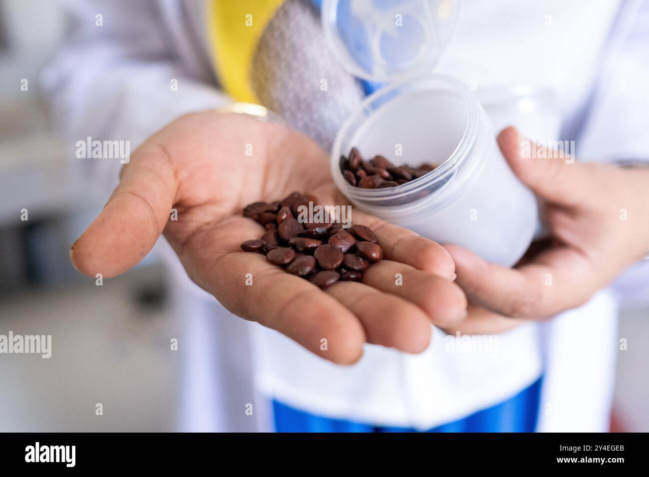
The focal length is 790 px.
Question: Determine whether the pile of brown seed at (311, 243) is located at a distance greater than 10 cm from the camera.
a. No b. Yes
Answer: b

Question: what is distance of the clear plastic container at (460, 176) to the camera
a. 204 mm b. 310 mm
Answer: b

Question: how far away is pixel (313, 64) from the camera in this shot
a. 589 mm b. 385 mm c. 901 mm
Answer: b

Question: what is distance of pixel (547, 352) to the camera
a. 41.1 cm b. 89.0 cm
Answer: a

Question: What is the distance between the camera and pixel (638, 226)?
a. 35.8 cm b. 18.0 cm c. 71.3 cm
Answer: a

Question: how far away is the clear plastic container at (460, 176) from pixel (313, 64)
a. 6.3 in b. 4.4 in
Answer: b

